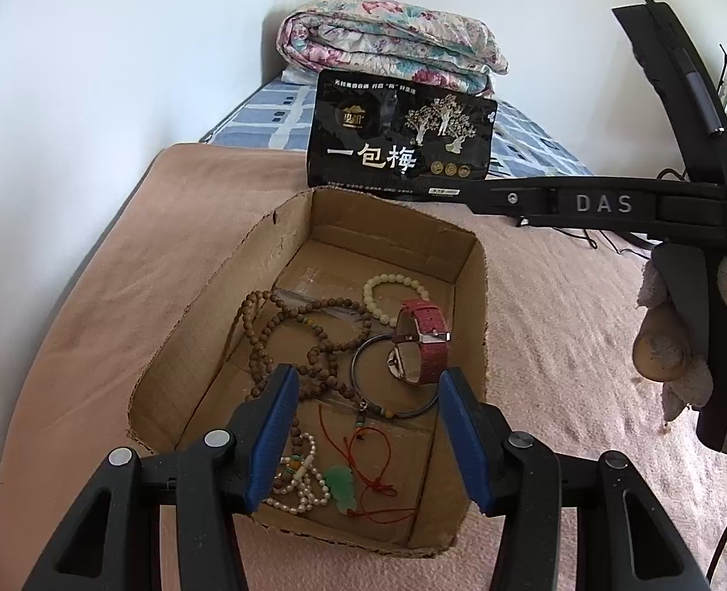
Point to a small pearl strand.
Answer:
[305, 490]

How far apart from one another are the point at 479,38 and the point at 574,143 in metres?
1.097

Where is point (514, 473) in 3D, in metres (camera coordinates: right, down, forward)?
(0.035, 0.042, 0.066)

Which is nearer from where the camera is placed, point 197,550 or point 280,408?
point 197,550

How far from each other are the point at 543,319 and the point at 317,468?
0.850 ft

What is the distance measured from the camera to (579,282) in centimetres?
37.2

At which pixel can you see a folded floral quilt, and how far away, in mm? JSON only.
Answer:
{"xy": [393, 43], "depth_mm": 831}

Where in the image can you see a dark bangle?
[357, 374]

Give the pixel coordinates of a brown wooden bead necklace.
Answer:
(273, 321)

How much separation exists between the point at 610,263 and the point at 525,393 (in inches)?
12.89

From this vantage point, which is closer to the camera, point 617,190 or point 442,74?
point 617,190

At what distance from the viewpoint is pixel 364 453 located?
197 millimetres

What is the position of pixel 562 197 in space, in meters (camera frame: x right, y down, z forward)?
(0.077, -0.037, 0.112)

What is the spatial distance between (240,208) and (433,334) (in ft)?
0.901

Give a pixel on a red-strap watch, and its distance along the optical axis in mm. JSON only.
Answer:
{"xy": [423, 336], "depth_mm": 204}

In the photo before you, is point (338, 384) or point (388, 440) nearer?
point (388, 440)

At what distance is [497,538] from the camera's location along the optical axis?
16.7 cm

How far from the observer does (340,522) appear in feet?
0.542

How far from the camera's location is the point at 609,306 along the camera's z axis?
347mm

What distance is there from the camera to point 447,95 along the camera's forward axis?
0.352 meters

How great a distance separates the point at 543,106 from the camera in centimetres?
136.7

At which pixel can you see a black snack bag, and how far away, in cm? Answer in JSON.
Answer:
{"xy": [404, 148], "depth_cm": 38.8}

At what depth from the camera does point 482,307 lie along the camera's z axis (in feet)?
0.752
